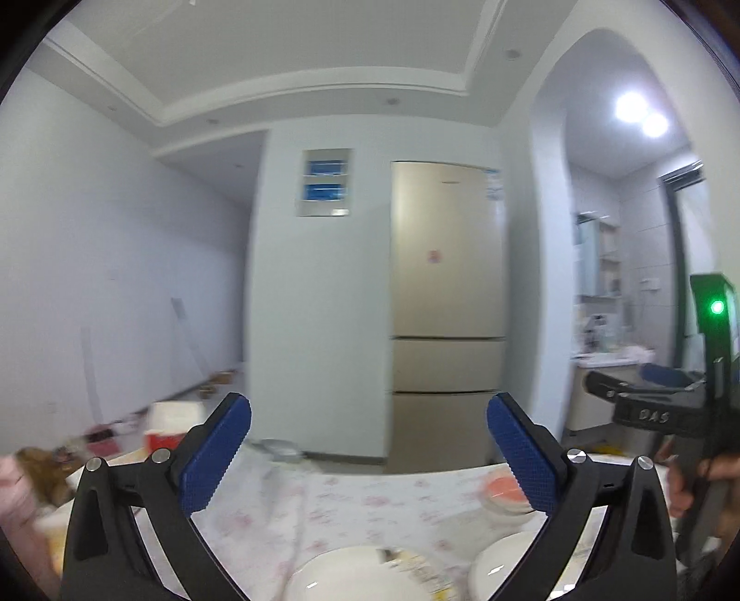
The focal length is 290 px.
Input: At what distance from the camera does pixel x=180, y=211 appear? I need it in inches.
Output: 92.6 inches
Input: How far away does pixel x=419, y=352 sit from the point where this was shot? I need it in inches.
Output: 47.9 inches
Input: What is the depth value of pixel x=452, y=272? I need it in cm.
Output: 120.5 centimeters
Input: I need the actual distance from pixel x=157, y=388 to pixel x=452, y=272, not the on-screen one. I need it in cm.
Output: 272.6 centimeters
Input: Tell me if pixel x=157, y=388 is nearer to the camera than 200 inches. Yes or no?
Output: yes
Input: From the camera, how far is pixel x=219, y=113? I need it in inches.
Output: 59.1 inches
